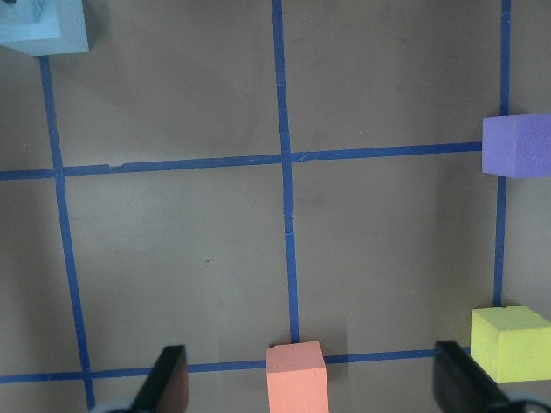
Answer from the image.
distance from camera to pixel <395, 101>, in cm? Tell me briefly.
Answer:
The picture puts pixel <395, 101> at a depth of 43.0 cm.
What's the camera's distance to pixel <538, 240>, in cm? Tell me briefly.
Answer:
Pixel <538, 240> appears at a camera distance of 45.7 cm.
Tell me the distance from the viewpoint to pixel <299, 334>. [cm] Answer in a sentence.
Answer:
In this image, the depth of pixel <299, 334> is roughly 47.1 cm.
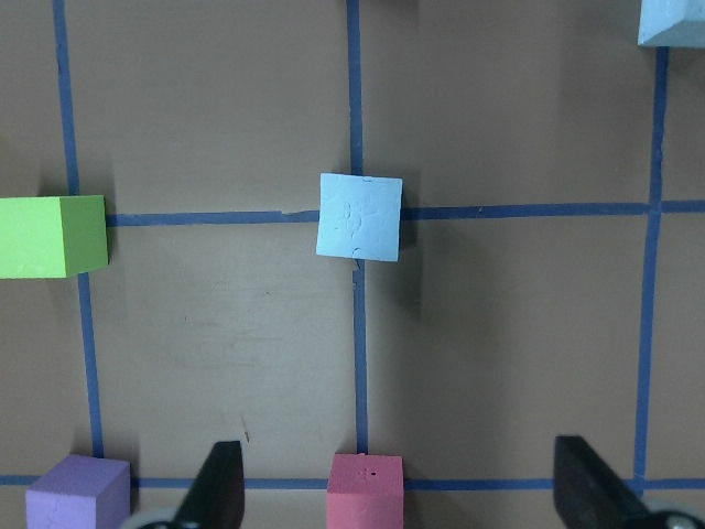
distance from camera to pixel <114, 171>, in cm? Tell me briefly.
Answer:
The picture puts pixel <114, 171> at a depth of 42.7 cm.
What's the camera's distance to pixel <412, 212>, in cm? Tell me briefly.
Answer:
Pixel <412, 212> appears at a camera distance of 42.0 cm.
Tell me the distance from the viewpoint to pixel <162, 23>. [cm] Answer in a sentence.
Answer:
In this image, the depth of pixel <162, 23> is roughly 40.8 cm.
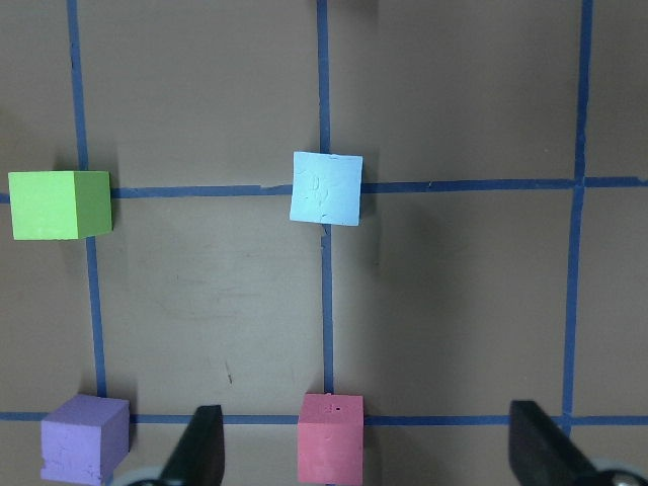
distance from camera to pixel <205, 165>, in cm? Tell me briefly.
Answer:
The picture puts pixel <205, 165> at a depth of 45.8 cm.
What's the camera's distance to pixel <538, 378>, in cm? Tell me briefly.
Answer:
Pixel <538, 378> appears at a camera distance of 46.9 cm.
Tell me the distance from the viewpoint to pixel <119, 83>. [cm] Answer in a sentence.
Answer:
In this image, the depth of pixel <119, 83> is roughly 45.1 cm.
